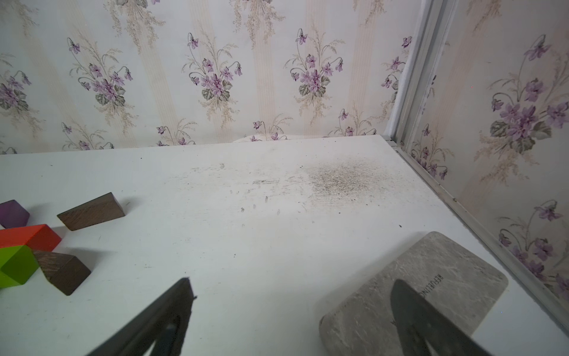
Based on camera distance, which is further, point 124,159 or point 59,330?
point 124,159

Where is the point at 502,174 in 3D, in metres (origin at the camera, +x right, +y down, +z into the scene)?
(0.316, -0.002, 0.291)

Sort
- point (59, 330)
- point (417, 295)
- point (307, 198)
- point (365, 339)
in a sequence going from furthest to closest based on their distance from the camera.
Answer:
1. point (307, 198)
2. point (59, 330)
3. point (365, 339)
4. point (417, 295)

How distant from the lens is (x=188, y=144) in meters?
0.468

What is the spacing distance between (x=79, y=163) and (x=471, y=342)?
61.1cm

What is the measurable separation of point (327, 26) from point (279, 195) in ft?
1.142

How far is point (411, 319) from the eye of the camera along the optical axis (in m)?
0.079

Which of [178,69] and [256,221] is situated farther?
[178,69]

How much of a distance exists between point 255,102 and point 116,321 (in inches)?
16.70

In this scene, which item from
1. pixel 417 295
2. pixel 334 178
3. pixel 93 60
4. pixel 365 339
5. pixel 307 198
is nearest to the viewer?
pixel 417 295

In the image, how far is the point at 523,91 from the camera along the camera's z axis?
26.3cm

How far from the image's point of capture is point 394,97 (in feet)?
1.622

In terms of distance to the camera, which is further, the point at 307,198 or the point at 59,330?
the point at 307,198

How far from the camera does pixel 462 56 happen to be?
348mm

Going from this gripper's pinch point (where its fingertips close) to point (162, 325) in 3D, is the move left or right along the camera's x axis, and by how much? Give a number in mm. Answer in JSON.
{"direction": "left", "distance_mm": 47}

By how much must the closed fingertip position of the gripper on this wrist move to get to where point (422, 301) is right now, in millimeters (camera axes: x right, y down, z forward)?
(52, -5, -17)

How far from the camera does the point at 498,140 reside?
29.6 cm

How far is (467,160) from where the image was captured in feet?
1.137

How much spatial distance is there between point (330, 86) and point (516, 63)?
0.295 m

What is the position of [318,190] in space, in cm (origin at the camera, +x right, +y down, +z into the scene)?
(5.1, 2.0, 32.2)

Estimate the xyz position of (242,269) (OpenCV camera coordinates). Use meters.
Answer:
(-0.049, 0.096, 0.221)

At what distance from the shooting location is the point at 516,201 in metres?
0.273

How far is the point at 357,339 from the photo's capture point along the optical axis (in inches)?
5.59

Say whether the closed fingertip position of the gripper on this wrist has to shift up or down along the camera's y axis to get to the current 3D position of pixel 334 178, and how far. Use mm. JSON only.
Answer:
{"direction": "up", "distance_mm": 48}

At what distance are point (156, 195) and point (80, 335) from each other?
0.184m

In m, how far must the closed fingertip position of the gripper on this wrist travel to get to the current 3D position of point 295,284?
0.123

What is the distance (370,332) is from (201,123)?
50.1cm
